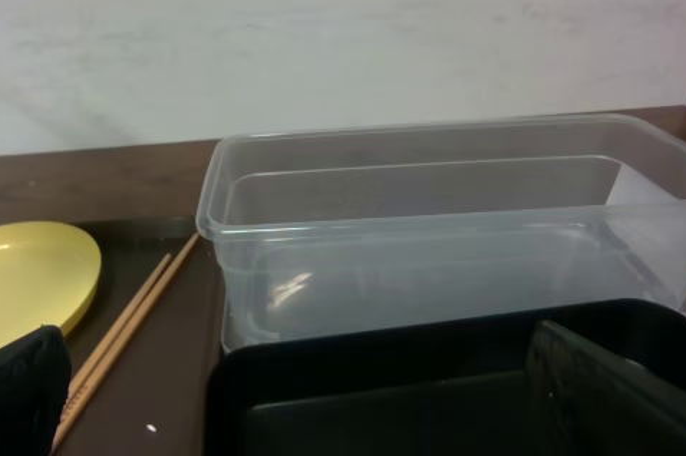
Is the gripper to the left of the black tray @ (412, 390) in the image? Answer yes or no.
Yes

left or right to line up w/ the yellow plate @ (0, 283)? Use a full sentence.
To grasp the yellow plate, the jaws have to slide left.

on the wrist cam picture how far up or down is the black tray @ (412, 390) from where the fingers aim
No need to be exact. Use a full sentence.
The up/down offset of the black tray @ (412, 390) from the tool axis, in the gripper's own frame, is 14 cm down.

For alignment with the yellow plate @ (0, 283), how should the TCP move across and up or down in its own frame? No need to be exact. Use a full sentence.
Aligning the claw with the yellow plate @ (0, 283) in the gripper's own frame takes 24 cm left and 15 cm down.

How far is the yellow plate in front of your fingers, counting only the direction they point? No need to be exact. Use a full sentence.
Moving straight along its axis, the tool tip reaches the level of the yellow plate after 25 cm.

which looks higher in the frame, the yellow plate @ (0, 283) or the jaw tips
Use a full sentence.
The yellow plate @ (0, 283) is higher in the frame.

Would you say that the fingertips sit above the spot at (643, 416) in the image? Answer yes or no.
Yes.

